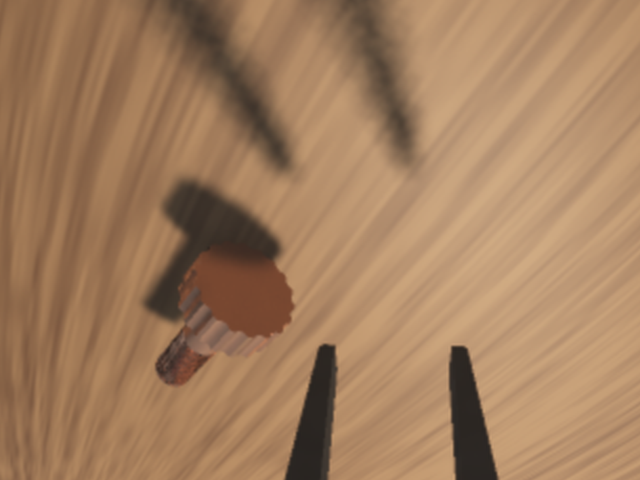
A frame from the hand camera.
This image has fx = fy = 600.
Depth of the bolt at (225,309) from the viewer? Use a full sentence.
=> The distance from the camera to the bolt at (225,309) is 146 millimeters.
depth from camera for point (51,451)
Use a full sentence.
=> From the lens, point (51,451) is about 293 millimeters away.
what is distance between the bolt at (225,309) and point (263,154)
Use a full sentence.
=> A string stretched from the bolt at (225,309) to point (263,154) would measure 39 millimeters.
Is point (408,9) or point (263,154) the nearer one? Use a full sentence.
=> Measured from the camera, the closer of point (408,9) and point (263,154) is point (408,9).
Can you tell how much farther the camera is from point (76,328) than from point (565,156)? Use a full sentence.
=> The camera's distance to point (76,328) is greater than its distance to point (565,156) by 65 millimeters.
